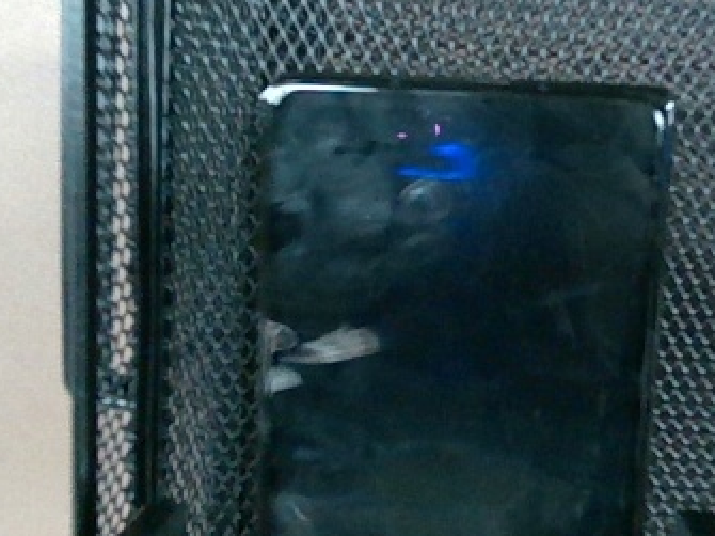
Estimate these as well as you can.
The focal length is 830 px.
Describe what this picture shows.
A glossy, dark, flat rectangular object with rounded corners lies in a black mesh container, with a pale surface visible at the left.

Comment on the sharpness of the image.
Soft and slightly blurry

closer to camera: the spot at pixel 605,297 or the spot at pixel 37,509?
The spot at pixel 605,297

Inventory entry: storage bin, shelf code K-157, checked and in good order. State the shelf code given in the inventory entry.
K-157

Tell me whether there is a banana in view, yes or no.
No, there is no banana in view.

camera to the slim black slab at 455,419 distance pls
154 mm

